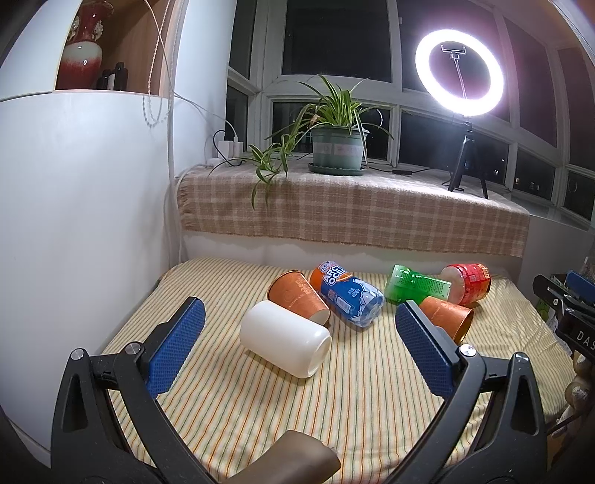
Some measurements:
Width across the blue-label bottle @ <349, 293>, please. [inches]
2.5 inches.
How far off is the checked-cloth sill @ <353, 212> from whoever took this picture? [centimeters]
45.8 centimeters.
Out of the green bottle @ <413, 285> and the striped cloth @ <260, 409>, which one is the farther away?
The green bottle.
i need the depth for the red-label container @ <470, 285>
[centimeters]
31.9 centimeters.
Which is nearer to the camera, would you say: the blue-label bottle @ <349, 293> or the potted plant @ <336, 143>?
The blue-label bottle.
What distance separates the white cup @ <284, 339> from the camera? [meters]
0.236 meters.
